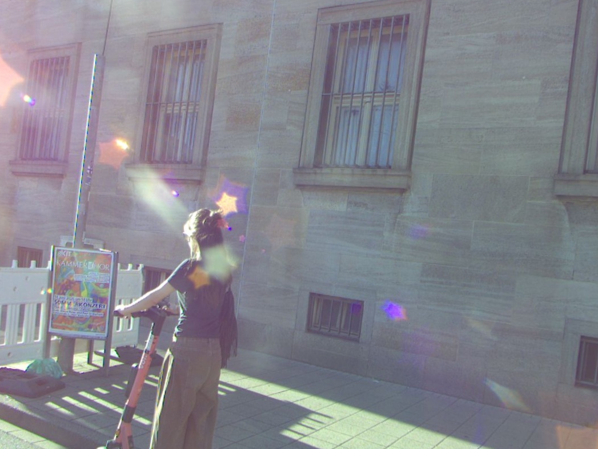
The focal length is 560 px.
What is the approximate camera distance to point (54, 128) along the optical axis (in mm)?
11106

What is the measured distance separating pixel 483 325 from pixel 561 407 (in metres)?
1.15

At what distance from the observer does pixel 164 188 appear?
9.29m

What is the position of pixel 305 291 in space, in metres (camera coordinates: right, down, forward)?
(0.09, 0.90, 7.77)

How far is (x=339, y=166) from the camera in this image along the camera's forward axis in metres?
8.02

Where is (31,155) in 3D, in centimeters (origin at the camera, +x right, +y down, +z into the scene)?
(-538, -131, 1129)

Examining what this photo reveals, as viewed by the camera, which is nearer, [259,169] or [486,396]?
[486,396]

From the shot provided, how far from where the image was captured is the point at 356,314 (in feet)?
25.1

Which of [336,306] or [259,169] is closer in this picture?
[336,306]

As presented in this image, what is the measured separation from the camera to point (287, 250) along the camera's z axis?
8.01m

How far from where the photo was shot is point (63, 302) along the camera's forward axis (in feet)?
18.6

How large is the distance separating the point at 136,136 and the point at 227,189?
2167 mm

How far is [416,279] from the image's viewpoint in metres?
7.02

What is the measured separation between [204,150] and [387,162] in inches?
121

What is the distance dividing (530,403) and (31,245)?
9232 millimetres

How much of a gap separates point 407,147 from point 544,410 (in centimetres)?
338

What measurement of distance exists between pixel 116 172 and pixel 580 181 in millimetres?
7279

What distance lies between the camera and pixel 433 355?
6788mm

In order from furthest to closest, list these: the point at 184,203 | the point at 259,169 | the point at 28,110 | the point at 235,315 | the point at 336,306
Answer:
the point at 28,110 > the point at 184,203 > the point at 259,169 > the point at 336,306 > the point at 235,315

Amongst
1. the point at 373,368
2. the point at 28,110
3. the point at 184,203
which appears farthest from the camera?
the point at 28,110

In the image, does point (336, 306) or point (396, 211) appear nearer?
point (396, 211)

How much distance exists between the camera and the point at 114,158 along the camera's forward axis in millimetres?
9970

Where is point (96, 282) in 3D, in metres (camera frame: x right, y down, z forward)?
(-2.09, 0.57, 5.72)
